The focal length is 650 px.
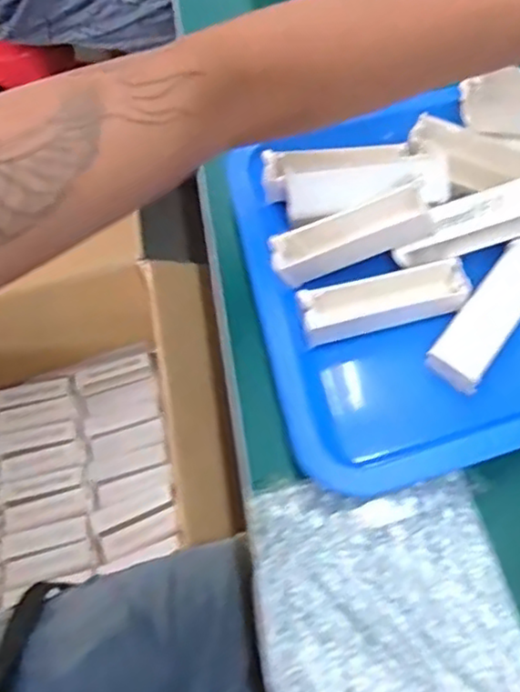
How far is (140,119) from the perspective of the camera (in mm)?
272

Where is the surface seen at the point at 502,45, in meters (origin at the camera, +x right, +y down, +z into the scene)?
(0.140, -0.173, 0.337)

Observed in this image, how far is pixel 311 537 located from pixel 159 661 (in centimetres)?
25.8

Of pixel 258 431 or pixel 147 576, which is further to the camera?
pixel 147 576

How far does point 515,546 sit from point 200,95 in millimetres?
281

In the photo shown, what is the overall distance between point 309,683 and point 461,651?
0.07 m

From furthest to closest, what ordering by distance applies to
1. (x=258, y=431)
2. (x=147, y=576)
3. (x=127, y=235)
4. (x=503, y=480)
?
(x=127, y=235) > (x=147, y=576) > (x=258, y=431) > (x=503, y=480)

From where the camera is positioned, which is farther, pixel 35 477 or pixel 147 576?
pixel 35 477

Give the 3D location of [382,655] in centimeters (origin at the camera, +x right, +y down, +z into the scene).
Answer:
(6.2, 14.4, 34.5)

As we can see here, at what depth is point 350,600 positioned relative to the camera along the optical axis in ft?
1.17

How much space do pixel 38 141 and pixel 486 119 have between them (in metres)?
0.31

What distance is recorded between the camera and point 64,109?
253 millimetres

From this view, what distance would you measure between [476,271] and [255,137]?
0.17 m

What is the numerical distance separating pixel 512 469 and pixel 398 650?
0.11 metres

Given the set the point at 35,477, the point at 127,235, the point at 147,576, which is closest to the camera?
the point at 147,576

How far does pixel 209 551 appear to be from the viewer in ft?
2.18

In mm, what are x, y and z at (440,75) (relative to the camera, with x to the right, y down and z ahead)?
(105, -159, 351)

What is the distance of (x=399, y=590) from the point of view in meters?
0.35

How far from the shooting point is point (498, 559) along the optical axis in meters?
0.35

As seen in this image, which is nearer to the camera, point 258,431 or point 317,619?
point 317,619

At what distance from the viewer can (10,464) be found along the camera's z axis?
1000 mm

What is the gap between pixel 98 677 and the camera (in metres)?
0.55

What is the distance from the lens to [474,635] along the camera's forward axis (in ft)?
1.12
